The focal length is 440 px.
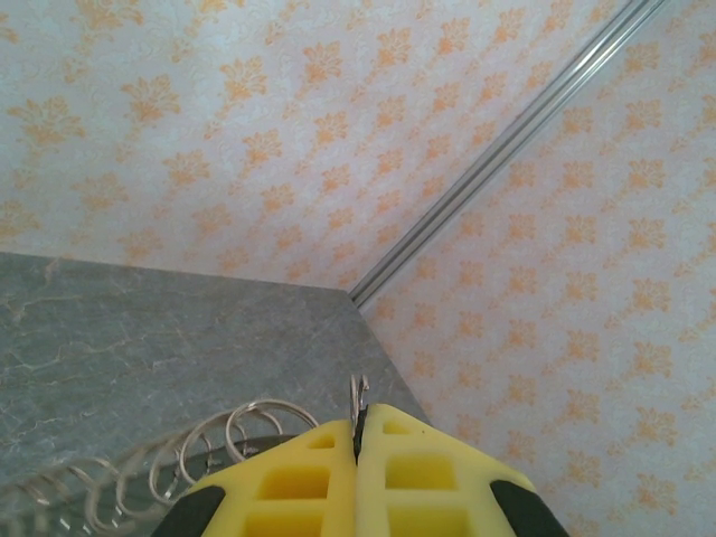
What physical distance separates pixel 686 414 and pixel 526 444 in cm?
23.2

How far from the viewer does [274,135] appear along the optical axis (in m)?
0.544

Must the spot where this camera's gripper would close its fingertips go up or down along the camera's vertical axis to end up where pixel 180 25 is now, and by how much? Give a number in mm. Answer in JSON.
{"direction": "up", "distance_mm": 258}

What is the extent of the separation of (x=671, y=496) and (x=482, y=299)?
0.387 meters

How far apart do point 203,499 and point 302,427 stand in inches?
21.25

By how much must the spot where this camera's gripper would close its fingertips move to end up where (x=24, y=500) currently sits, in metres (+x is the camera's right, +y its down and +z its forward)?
(-0.249, 0.139, 0.235)

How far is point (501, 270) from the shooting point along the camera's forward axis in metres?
0.789

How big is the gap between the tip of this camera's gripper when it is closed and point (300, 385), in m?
0.554

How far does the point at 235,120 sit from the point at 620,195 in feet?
1.930

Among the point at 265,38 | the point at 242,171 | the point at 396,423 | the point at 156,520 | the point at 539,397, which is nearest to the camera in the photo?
the point at 396,423

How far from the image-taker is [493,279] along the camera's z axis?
0.796 metres

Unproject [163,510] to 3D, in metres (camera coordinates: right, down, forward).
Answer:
(-0.168, 0.214, 0.388)

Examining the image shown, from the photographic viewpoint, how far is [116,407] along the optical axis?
0.425 m

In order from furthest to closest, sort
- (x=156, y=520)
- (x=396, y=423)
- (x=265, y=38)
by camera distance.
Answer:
(x=265, y=38), (x=156, y=520), (x=396, y=423)

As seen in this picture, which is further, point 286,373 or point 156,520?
point 286,373

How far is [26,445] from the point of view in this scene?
35.4cm

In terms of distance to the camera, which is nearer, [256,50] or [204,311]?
[256,50]

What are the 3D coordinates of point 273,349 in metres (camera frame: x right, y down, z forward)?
(-0.115, 0.117, 0.642)

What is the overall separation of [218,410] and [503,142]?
25.15 inches

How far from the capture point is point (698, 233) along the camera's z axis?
62.2cm

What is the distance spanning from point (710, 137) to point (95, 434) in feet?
2.794

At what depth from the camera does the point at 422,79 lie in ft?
1.953

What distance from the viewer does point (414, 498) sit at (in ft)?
0.197

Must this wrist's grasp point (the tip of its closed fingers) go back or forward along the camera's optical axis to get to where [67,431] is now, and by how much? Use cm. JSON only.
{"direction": "forward", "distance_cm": 28.8}

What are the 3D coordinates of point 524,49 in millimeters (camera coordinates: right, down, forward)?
(253, -324, 644)

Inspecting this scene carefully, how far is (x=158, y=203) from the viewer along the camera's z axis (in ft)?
1.733

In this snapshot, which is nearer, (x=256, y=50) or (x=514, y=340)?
(x=256, y=50)
